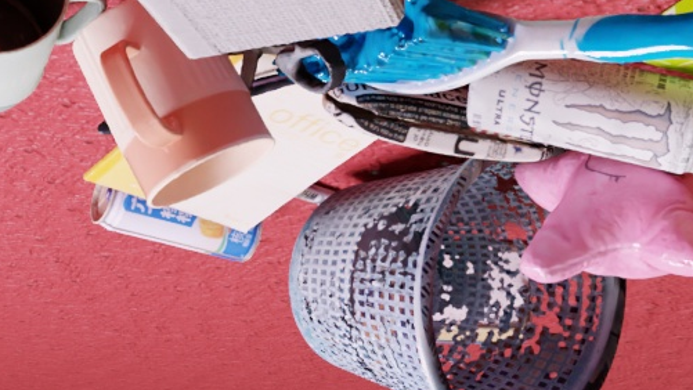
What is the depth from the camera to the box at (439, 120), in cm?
83.7
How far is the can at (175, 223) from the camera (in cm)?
105.8
